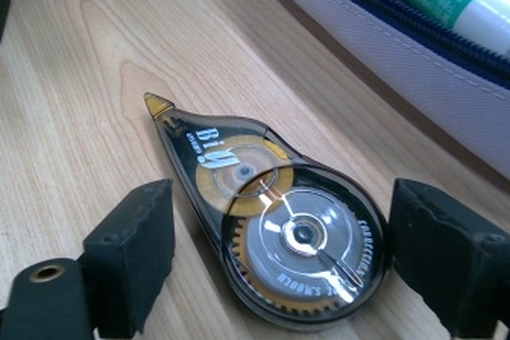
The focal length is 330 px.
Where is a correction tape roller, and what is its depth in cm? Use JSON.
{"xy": [293, 222], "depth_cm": 9.6}
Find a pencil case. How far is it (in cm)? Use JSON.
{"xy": [495, 100], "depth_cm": 9.2}
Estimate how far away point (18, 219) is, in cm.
11.0
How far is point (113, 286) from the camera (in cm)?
6.5
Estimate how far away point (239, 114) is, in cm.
13.5
